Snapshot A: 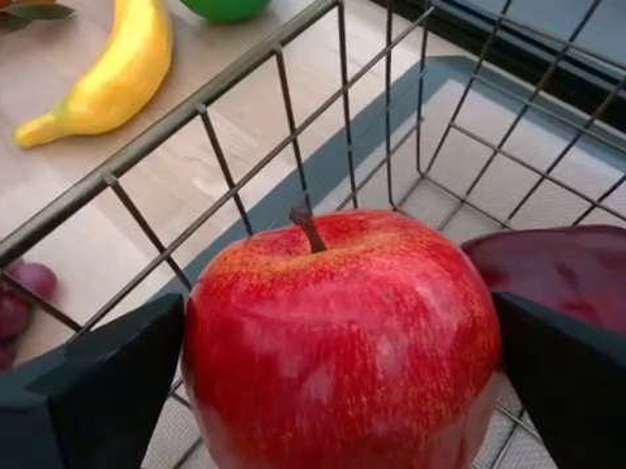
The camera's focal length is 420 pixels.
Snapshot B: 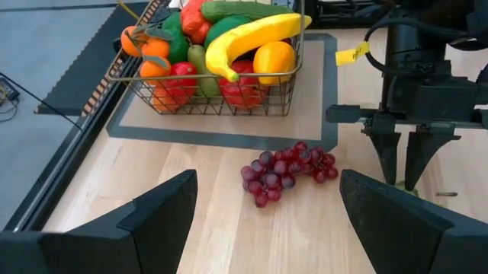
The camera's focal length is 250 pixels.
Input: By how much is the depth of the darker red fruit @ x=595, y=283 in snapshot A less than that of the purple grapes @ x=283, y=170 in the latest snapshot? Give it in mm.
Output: 173 millimeters
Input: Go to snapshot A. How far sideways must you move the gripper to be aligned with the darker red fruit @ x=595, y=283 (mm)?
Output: Right by 93 millimeters
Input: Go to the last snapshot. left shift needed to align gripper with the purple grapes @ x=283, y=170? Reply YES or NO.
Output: NO
